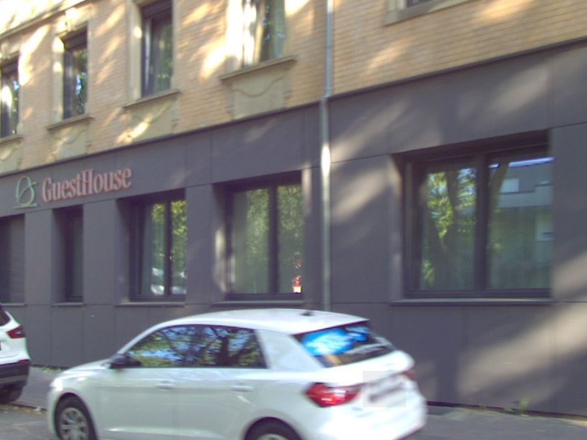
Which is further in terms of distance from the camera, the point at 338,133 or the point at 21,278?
the point at 21,278

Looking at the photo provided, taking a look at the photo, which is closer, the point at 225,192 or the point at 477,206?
the point at 477,206

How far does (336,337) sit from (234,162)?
20.9ft

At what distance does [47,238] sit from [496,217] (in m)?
9.27

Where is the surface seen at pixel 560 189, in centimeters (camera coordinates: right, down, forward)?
(304, -32, 861)

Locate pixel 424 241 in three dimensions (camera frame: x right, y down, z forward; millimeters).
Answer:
(1866, 319, 10539)

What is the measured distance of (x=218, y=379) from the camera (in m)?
5.85

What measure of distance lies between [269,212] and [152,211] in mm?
3187

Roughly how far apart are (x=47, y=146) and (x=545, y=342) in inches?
429

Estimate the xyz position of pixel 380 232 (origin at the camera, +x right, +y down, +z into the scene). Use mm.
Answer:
(1169, 179, 9922)

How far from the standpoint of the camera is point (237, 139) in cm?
1178

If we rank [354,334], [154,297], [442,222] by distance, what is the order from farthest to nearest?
[154,297] > [442,222] > [354,334]

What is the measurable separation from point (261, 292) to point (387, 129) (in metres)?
3.46

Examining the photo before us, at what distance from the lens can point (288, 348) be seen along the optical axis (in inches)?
222

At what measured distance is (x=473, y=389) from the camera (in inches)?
354

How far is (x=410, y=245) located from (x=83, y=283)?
26.4 ft

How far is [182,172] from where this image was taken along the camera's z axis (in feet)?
40.9

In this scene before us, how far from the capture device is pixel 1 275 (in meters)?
16.4

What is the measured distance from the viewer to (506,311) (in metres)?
8.83

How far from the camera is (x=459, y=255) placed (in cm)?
1022

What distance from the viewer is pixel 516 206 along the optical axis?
9.81 m

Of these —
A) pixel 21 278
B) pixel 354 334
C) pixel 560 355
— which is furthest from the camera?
pixel 21 278
